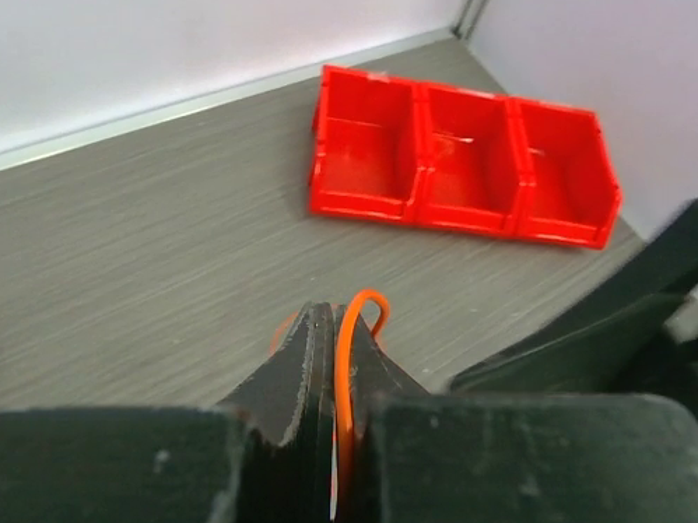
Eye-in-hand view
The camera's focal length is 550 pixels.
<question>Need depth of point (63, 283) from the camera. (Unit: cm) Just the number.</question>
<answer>53.3</answer>
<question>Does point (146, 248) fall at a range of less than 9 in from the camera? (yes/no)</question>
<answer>no</answer>
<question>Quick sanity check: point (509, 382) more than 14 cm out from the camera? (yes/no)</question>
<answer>yes</answer>
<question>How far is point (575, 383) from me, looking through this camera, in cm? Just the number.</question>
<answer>23.7</answer>
